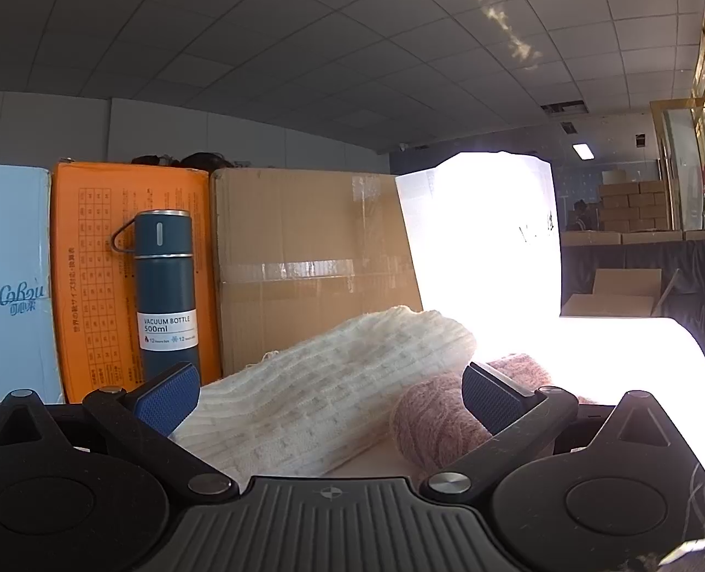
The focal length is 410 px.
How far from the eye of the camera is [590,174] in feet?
15.379

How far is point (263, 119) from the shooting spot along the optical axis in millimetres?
4445

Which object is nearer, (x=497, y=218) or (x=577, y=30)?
(x=497, y=218)

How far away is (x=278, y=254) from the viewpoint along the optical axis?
48.4 centimetres

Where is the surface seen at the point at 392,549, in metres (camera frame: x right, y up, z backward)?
(0.006, -0.035, -0.045)

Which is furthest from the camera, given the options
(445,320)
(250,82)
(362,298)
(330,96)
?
(330,96)

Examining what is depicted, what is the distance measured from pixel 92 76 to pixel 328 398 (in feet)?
12.562

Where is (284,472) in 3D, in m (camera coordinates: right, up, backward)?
(-0.038, -0.107, -0.215)

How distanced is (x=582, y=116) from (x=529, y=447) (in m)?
5.442

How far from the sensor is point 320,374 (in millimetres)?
285

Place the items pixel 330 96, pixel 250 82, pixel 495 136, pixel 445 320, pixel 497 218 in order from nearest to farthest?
pixel 445 320 → pixel 497 218 → pixel 250 82 → pixel 330 96 → pixel 495 136

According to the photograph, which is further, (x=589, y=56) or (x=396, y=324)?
(x=589, y=56)

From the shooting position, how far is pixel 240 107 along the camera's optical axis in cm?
402.3

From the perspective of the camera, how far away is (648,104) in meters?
3.442

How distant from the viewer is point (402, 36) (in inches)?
108.24

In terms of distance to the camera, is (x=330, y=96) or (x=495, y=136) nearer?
(x=330, y=96)

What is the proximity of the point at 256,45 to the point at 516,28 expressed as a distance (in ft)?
6.733

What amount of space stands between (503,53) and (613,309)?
9.107 feet

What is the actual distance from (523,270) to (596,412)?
1.535 ft

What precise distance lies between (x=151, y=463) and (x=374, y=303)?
493 mm

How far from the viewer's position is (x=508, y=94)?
3837 mm

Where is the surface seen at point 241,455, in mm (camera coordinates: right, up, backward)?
(-63, -99, -215)

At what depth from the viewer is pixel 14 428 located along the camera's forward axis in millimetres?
63
